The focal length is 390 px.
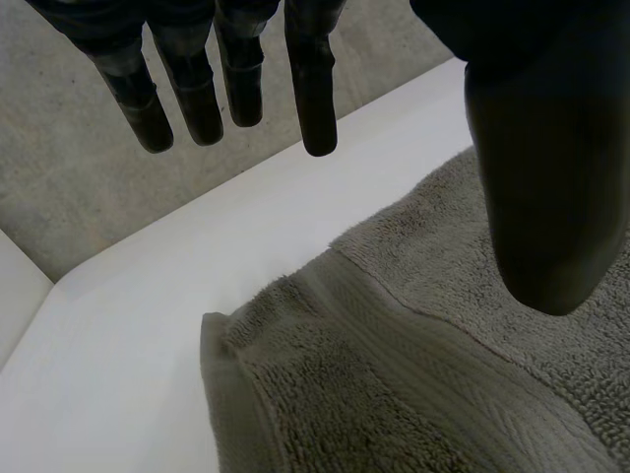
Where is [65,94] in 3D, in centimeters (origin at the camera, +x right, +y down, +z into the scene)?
(-33.9, -19.7, 51.8)

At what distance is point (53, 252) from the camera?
1.921 feet

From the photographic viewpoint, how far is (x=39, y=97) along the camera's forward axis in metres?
0.511

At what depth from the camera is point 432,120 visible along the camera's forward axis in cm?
47.0

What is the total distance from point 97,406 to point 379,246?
0.775 feet

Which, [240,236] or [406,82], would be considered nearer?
[240,236]

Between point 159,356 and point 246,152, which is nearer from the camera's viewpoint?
point 159,356

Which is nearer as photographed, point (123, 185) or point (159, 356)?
point (159, 356)

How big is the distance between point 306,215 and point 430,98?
0.287 metres

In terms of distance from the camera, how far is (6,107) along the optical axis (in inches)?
19.84

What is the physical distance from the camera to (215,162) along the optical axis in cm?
61.3

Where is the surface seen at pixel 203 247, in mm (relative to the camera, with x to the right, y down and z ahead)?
(-128, 9, 437)

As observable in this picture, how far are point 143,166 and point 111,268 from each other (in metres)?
0.164

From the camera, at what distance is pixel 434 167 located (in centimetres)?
36.5

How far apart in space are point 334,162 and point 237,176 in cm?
19.9

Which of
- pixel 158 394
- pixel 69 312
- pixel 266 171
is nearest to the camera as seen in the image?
pixel 158 394

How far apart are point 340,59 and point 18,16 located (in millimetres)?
431

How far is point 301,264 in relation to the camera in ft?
1.040

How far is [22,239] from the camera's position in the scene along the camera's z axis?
566 millimetres

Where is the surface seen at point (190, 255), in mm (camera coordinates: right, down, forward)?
(-141, 18, 434)

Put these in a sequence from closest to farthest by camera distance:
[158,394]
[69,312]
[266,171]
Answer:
1. [158,394]
2. [69,312]
3. [266,171]

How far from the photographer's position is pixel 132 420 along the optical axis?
0.248 m

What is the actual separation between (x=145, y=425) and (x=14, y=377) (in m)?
0.231
